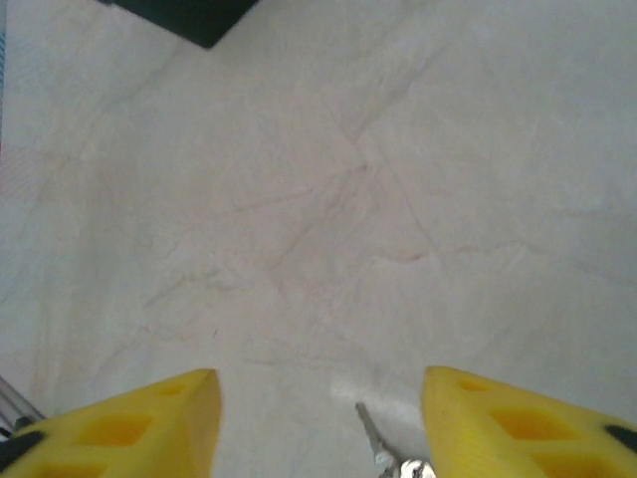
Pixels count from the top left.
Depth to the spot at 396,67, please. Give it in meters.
0.195 meters

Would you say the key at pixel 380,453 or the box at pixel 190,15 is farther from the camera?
the box

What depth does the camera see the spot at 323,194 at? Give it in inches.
8.7 inches

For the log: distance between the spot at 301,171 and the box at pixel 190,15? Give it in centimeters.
13.1 centimeters

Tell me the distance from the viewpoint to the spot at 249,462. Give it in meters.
0.252 meters

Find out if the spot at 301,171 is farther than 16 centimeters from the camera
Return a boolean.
true

